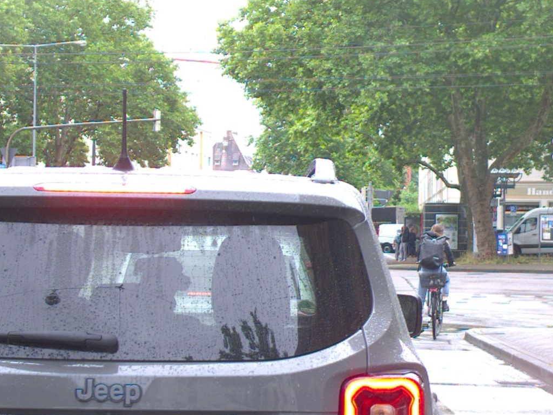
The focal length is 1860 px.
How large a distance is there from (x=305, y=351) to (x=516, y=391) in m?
13.9

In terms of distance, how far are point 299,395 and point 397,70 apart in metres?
66.5

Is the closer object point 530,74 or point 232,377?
point 232,377

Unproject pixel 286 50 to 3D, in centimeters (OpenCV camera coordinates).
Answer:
(39, -619, 7411)

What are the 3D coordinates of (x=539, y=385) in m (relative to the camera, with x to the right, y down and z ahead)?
(2.69, 1.81, 19.00)

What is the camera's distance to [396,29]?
71998 millimetres

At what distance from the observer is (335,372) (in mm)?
4477

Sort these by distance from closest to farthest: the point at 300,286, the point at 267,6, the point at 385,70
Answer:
the point at 300,286
the point at 385,70
the point at 267,6

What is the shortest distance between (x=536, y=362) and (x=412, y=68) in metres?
50.4

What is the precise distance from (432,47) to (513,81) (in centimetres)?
414

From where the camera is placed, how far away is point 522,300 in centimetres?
3769

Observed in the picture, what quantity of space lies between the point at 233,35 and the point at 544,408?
200ft

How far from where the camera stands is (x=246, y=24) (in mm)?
75784

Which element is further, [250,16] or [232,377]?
[250,16]

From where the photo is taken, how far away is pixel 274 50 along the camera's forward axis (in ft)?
243

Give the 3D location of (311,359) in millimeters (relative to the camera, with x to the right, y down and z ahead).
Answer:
(85, 362, 4444)

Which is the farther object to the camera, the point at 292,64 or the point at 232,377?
the point at 292,64

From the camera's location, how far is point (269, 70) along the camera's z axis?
7495 cm

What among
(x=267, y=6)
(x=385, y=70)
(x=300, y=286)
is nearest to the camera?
(x=300, y=286)

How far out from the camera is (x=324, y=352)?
4558 millimetres

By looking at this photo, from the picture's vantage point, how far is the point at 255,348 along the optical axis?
4288 mm

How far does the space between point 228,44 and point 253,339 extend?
7285 centimetres

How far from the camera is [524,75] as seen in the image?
248 feet
